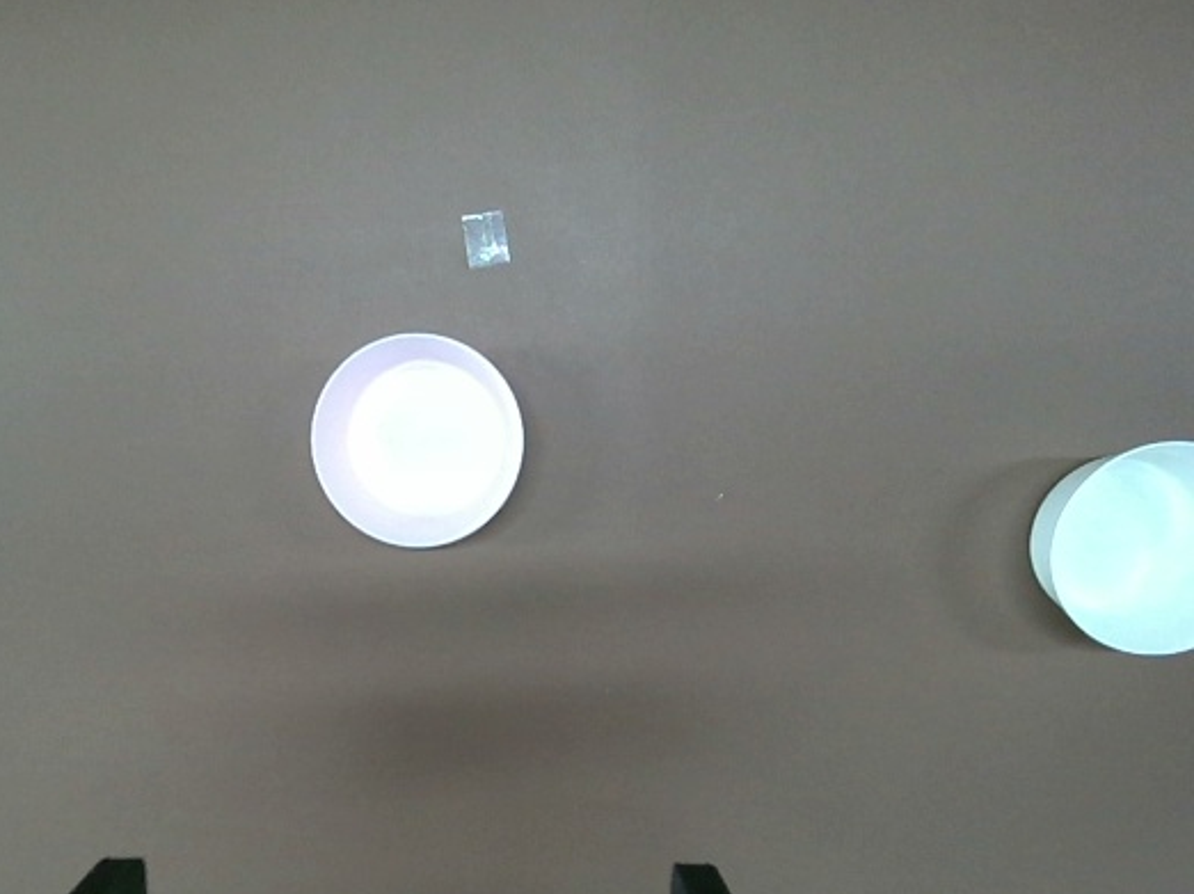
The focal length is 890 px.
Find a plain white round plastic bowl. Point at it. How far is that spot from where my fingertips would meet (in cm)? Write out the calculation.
Where the fingertips would meet: pixel (413, 879), depth ≈ 16.4 cm
Plain white round plastic bowl: pixel (1115, 524), depth ≈ 51.9 cm
Ahead = object depth − fingertip depth = 51.9 − 16.4 = 35.5 cm
Right of the fingertips ≈ 39.2 cm
Down from the fingertips ≈ -7.4 cm
Straight-line distance = √(ahead² + right² + down²) = √(35.5² + 39.2² + (-7.4)²) = 53.4 cm
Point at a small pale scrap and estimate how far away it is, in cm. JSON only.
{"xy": [486, 227], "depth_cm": 51.6}
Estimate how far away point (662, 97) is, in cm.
49.7
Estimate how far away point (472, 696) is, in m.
0.56
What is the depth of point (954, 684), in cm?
54.5
